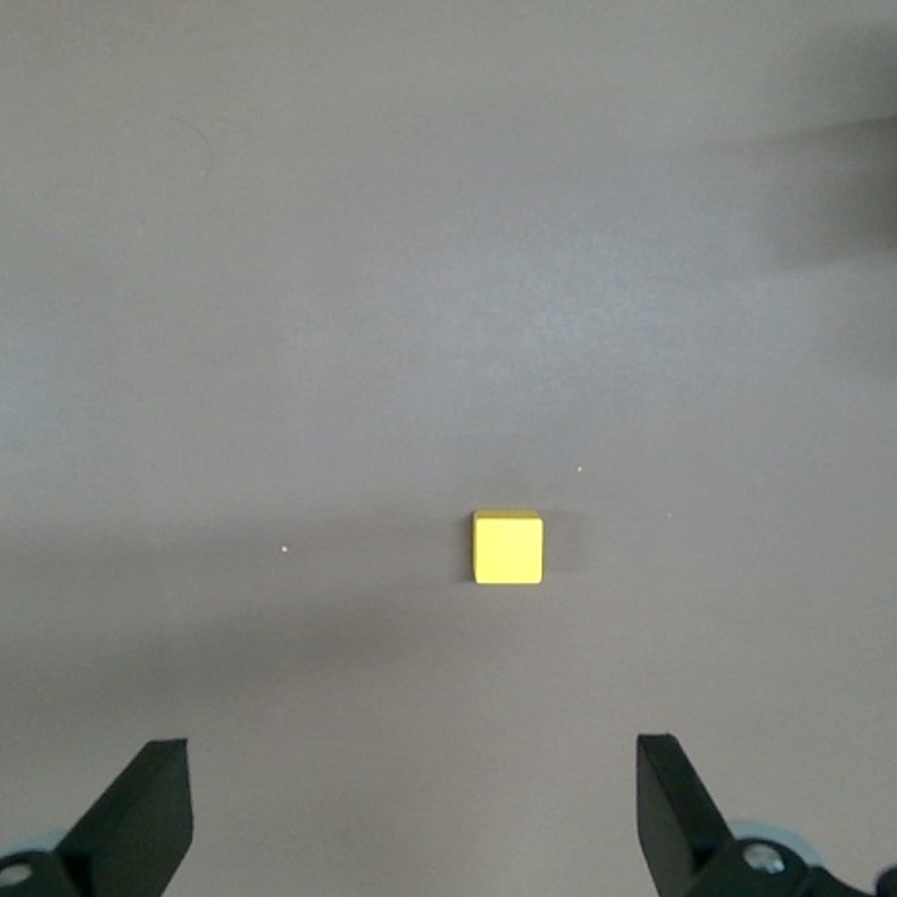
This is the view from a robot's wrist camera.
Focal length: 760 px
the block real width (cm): 5
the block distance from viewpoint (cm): 58
